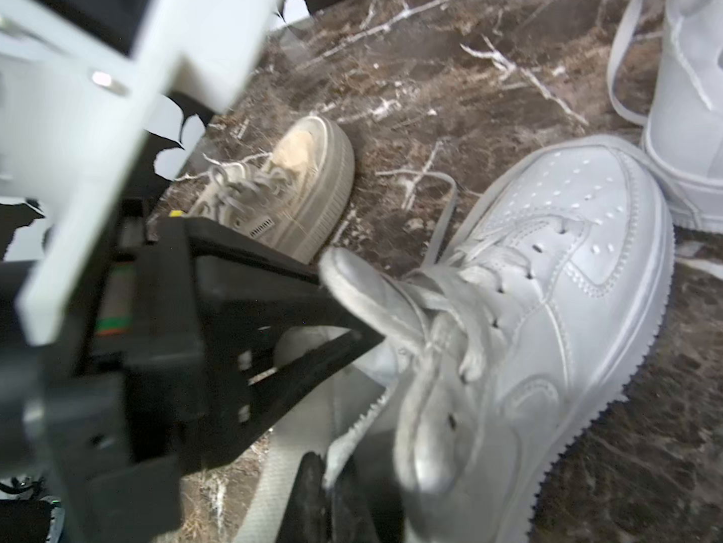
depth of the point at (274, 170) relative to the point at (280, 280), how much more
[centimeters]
~19.3 cm
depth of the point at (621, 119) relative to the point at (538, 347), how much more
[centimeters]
~11.7 cm
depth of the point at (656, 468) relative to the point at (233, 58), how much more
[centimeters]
~10.3 cm
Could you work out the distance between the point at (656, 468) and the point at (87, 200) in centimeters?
~23.4 cm
